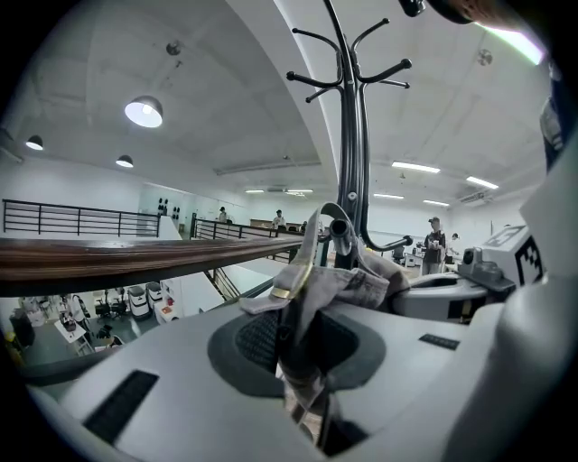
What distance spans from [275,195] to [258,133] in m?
2.638

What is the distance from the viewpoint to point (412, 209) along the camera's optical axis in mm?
4701

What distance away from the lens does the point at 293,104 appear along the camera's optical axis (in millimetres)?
2031

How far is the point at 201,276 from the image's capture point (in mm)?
2871

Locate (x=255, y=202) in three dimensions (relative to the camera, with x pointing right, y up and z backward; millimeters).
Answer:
(-1460, 1133, -5463)

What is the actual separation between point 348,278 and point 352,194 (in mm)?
126

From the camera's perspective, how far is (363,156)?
194 millimetres

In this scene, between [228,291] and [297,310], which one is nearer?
[297,310]

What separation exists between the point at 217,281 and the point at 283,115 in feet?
17.568

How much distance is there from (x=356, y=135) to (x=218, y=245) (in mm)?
404

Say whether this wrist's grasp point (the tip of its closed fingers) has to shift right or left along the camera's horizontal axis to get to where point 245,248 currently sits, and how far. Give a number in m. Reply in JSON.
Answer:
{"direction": "left", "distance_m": 0.161}

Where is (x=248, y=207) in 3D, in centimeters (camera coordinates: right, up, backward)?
(-172.5, 91.1, -546.1)

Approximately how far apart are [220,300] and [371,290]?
11.656 ft

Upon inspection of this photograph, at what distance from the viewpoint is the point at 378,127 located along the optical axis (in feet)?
7.358

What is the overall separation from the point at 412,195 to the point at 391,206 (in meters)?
1.086

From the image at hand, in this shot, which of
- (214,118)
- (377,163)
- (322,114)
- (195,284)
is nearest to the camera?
(322,114)

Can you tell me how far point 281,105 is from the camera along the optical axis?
2086 millimetres

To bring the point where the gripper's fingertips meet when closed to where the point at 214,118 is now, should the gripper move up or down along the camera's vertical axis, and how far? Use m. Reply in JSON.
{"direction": "up", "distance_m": 2.660}

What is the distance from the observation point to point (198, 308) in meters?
2.863

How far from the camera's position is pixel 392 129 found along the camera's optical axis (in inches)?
84.59

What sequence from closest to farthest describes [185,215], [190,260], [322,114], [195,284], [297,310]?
1. [297,310]
2. [190,260]
3. [322,114]
4. [195,284]
5. [185,215]

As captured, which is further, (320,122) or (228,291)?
(228,291)

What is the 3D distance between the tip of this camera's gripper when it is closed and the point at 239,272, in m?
4.410

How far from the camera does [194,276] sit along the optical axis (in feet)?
9.534

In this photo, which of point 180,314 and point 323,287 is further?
point 180,314

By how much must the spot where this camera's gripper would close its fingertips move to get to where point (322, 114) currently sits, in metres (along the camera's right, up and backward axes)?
(0.289, 1.122, -0.903)

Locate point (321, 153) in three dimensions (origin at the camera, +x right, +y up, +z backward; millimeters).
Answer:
(419, 1047, -1705)
